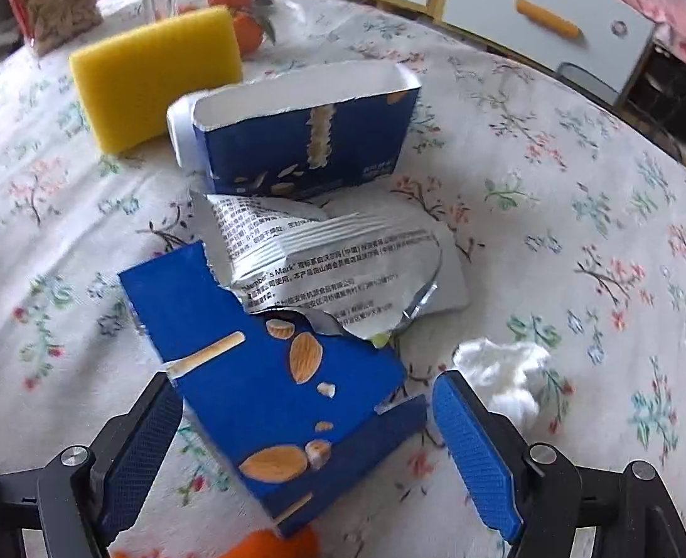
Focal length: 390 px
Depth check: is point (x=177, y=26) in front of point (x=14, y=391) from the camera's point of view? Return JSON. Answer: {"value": false}
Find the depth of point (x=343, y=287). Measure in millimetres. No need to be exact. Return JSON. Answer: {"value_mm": 132}
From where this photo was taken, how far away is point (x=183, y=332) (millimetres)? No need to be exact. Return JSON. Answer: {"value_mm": 114}
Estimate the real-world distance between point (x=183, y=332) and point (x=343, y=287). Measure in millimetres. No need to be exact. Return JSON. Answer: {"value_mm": 55}
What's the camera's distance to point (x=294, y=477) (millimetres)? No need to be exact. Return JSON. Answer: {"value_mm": 96}
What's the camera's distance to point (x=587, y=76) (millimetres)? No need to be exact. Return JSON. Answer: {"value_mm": 515}
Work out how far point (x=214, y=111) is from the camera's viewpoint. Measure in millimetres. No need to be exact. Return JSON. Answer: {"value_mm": 121}
